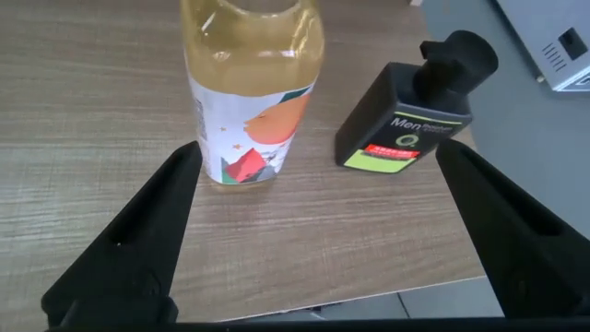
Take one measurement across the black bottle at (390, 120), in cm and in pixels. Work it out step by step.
Real span ~ 14.6 cm
Edge pixels: (334, 160), (492, 49)
Apparent span = sqrt((492 - 334)**2 + (160 - 49)**2) = 193 px
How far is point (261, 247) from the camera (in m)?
0.234
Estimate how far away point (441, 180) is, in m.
0.304
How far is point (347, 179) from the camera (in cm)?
27.8
